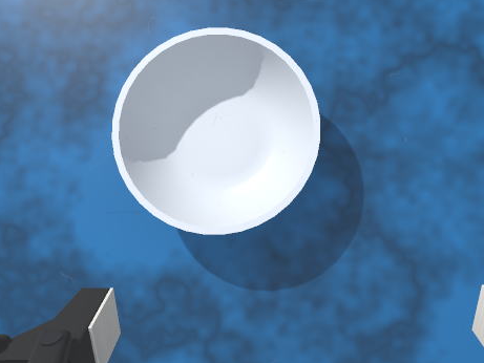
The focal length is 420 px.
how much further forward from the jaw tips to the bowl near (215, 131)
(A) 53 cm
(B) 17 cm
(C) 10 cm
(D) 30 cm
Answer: C
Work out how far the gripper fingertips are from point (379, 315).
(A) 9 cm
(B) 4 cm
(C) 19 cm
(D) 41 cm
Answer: A
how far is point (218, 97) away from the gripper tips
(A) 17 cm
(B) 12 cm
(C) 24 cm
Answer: B
